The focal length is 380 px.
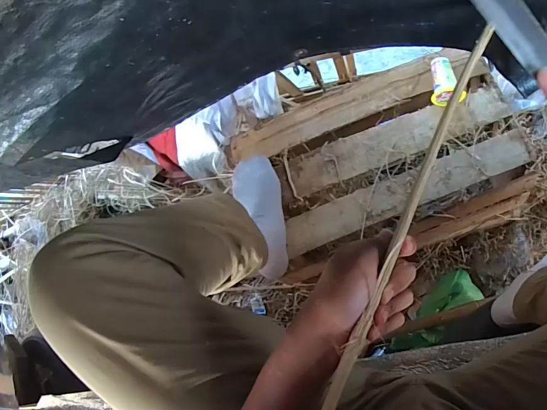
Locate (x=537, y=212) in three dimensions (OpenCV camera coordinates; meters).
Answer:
(0.768, 0.002, 0.933)

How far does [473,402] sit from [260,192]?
574mm

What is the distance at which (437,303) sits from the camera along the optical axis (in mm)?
909

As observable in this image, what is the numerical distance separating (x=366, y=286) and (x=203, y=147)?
2.096 feet

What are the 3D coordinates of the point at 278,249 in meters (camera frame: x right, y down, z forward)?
(0.010, 0.087, 0.756)

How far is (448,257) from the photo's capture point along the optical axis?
38.41 inches

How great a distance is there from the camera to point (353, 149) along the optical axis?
813 mm

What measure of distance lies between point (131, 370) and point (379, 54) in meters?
1.30

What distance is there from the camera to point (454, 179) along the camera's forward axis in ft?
2.36

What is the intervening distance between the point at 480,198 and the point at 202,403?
700 millimetres

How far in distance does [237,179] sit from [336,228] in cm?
24.0

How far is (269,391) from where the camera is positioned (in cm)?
30.7

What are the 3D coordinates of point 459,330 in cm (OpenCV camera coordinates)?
(44.8, 30.9, 82.1)

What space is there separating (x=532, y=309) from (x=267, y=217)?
52.5cm

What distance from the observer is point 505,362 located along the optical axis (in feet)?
1.15

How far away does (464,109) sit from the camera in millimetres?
742

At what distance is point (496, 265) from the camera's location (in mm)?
930

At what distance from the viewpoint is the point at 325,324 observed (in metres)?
0.30
